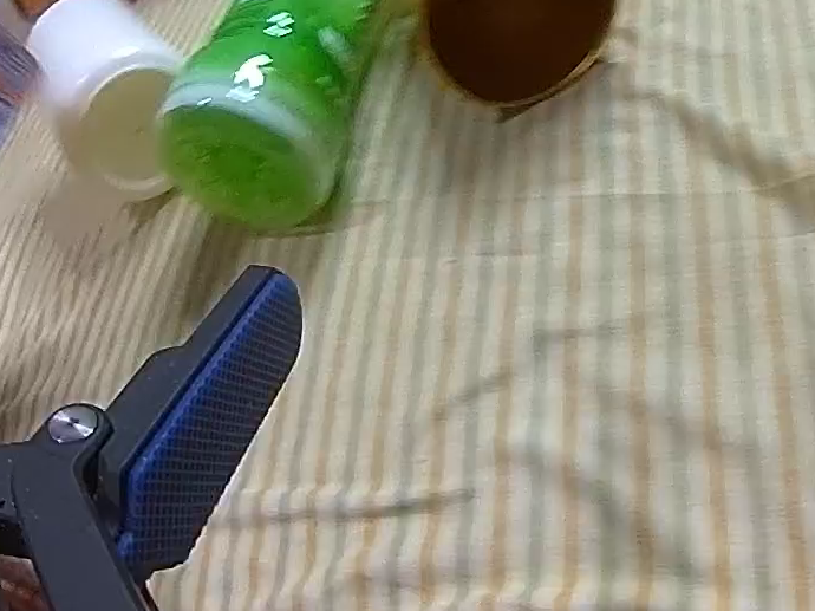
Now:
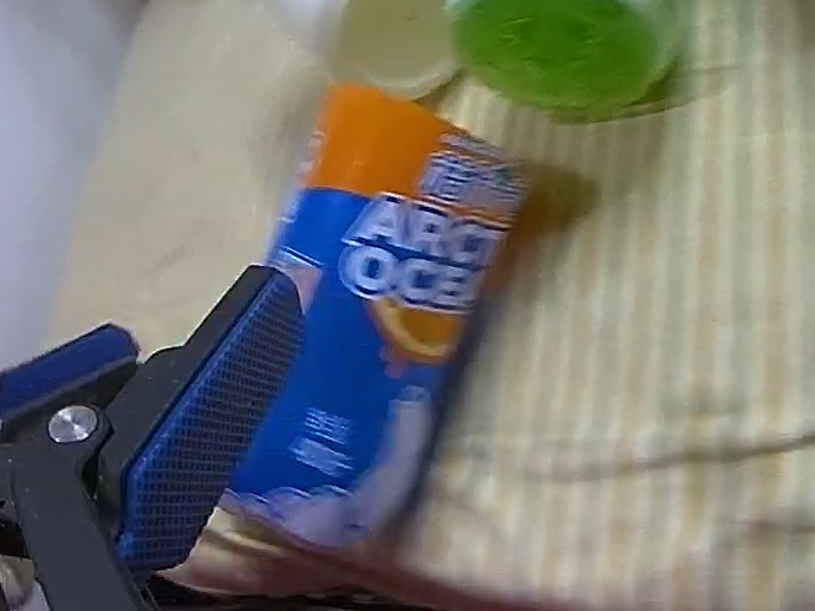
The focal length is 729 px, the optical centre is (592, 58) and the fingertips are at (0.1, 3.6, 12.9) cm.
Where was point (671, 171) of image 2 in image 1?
[321, 283]
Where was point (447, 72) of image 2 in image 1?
[168, 180]
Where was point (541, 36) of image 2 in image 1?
[227, 158]
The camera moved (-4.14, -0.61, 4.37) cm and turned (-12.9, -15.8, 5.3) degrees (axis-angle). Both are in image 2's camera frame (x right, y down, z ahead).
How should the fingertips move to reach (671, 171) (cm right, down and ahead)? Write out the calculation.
Match in image 1: (321, 283)
Lens distortion: too large to triangulate
Estimated depth ≈ 20.3 cm
Right of the camera = (x - centre x) × depth / focal length = (671 - 592) × 20.3 / 729 = 2.2 cm
Down from the camera = (y - centre y) × depth / focal length = (171 - 58) × 20.3 / 729 = 3.1 cm
From the fingertips = (right, down, depth) - fingertips = (2.2, 3.1, 20.3) - (0.1, 3.6, 12.9) = (2.1, -0.5, 7.4) cm
Between the fingers? no
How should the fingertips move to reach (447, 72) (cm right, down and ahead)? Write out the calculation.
Match in image 1: (168, 180)
Lens distortion: too large to triangulate
Estimated depth ≈ 26.6 cm
Right of the camera = (x - centre x) × depth / focal length = (447 - 592) × 26.6 / 729 = -5.3 cm
Down from the camera = (y - centre y) × depth / focal length = (72 - 58) × 26.6 / 729 = 0.5 cm
From the fingertips = (right, down, depth) - fingertips = (-5.3, 0.5, 26.6) - (0.1, 3.6, 12.9) = (-5.4, -3.1, 13.7) cm
Between the fingers? no
